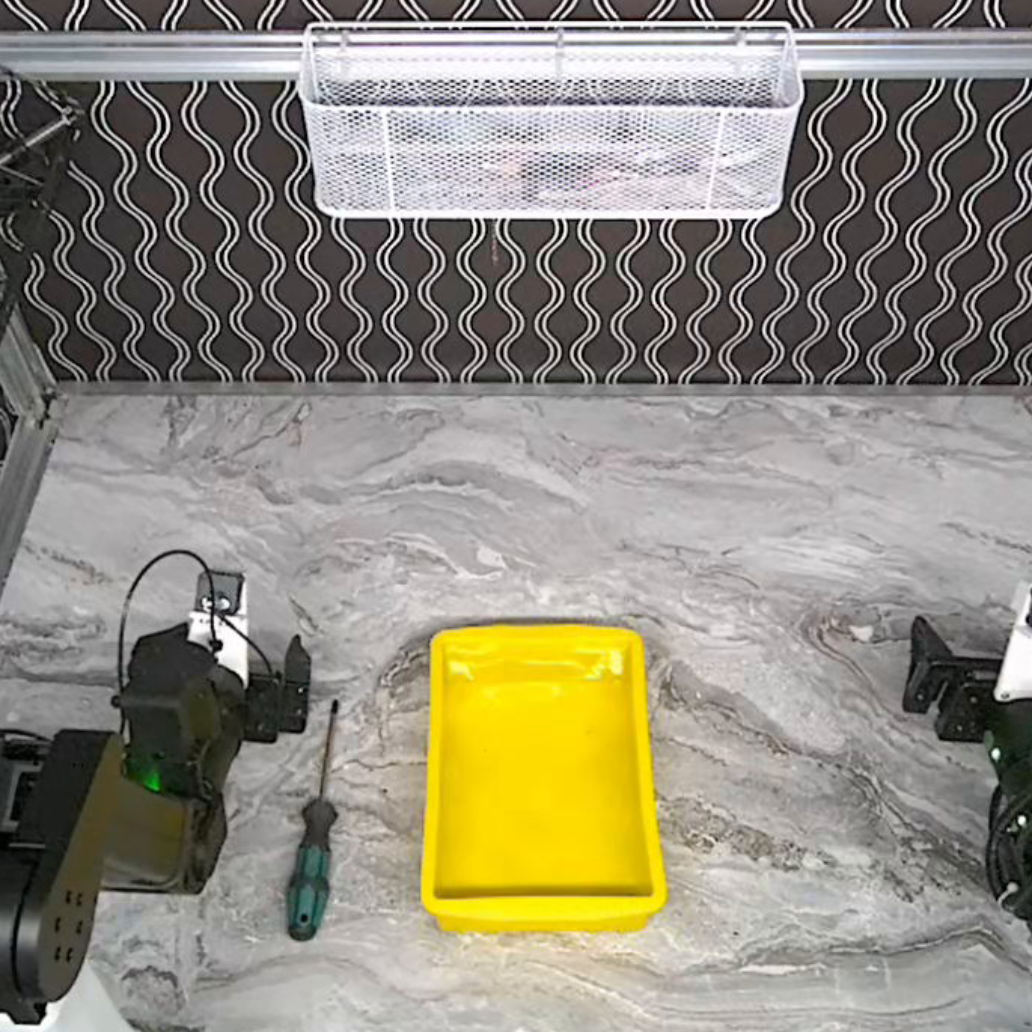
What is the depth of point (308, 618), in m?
1.05
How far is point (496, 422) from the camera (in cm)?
121.0
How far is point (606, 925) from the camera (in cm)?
86.1
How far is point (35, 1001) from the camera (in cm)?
47.5
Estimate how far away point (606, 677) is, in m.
1.00
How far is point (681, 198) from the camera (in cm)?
92.3
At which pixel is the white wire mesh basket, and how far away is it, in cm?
(558, 130), 62.0 cm
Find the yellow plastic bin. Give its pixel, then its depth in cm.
(544, 796), 92.7 cm
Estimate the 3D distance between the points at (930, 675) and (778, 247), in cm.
49.0
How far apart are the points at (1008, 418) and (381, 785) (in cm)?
76.6
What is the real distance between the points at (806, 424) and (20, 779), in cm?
88.6
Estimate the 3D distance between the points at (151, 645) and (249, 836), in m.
0.22
